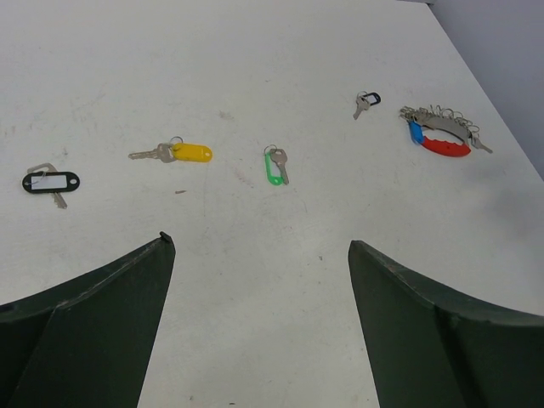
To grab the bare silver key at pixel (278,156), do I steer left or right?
right
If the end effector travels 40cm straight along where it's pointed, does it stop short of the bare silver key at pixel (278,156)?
no
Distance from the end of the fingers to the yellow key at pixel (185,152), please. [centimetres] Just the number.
27.8
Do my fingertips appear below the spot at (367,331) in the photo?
no
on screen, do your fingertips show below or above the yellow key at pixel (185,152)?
below
